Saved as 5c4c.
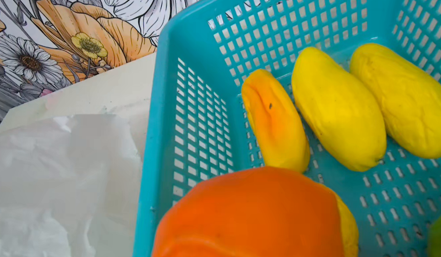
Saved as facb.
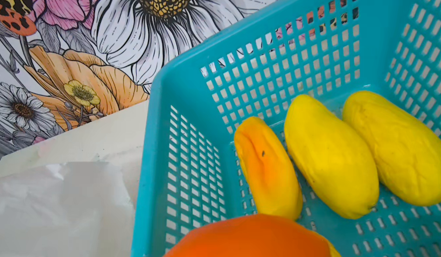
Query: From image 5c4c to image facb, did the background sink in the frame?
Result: yes
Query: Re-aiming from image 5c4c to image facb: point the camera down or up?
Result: up
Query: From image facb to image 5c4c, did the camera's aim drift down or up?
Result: down
